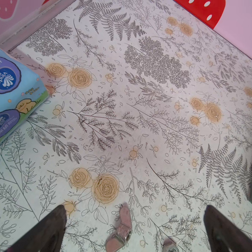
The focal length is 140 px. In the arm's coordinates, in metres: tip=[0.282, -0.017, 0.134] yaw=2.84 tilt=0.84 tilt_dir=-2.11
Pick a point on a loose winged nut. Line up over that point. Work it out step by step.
Loose winged nut: pixel (121, 229)
Where the gripper would land: (112, 198)
Offset right in the image ≈ 0.014 m
Offset up in the image ≈ -0.034 m
Image right, in the arm's axes = (cos(yaw), sin(yaw)) = (cos(2.84), sin(2.84)) = (-0.955, 0.297)
Image up, in the arm's axes = (-sin(yaw), cos(yaw)) = (-0.297, -0.955)
Move = offset right * image right + offset up * image up = 0.014 * (-0.955, 0.297) + (-0.034) * (-0.297, -0.955) = (-0.003, 0.037) m
Target = tip + move = (0.282, -0.017) + (-0.003, 0.037) = (0.279, 0.020) m
Length of the move = sqrt((-0.003)^2 + 0.037^2) = 0.037 m
Lined up before the move (within 0.02 m)? 0.037 >= 0.02, so no
